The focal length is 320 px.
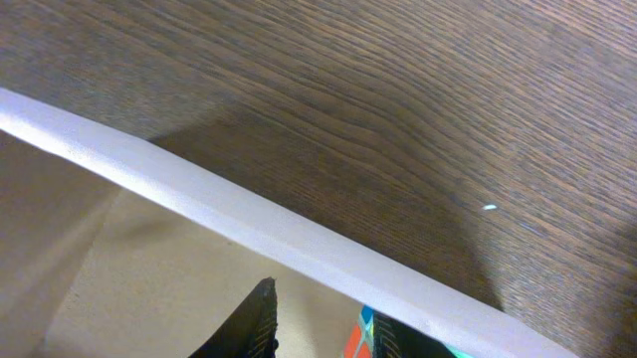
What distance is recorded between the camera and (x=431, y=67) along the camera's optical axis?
0.15 meters

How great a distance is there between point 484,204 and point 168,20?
0.17 meters

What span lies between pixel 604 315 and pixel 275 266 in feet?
0.50

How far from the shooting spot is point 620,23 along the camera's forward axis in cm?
15.7

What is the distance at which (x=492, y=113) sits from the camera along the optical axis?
0.15 meters

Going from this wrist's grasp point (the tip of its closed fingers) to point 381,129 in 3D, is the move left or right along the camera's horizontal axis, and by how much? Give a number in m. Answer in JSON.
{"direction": "right", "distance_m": 0.031}

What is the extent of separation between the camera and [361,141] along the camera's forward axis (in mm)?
151

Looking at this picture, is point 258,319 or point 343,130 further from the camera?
point 343,130

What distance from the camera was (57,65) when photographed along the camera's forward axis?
0.15 metres

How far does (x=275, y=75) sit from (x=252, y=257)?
0.279 feet

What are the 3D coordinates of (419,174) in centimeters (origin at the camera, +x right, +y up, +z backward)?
(4.8, 0.2, -15.0)

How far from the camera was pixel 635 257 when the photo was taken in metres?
0.15

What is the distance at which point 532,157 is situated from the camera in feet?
0.50

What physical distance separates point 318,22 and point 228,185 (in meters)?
0.09

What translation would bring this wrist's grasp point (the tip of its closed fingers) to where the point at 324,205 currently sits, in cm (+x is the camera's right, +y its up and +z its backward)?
(0.4, 2.2, -5.4)

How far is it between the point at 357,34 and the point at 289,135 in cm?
5.9

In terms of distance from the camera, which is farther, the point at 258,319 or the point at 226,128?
the point at 226,128

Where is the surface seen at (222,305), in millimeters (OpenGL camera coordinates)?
(-42, -58, -145)

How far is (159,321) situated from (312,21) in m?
0.16

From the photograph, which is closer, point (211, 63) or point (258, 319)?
point (258, 319)

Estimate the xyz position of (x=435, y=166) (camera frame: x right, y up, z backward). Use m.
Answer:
(0.056, 0.005, -0.151)

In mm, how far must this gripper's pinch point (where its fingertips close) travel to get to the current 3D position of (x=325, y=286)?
52

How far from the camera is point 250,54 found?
15.3 centimetres

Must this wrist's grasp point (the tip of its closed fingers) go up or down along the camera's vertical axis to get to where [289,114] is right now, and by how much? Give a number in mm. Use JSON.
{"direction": "up", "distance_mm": 64}

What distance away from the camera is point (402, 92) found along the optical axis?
153 mm
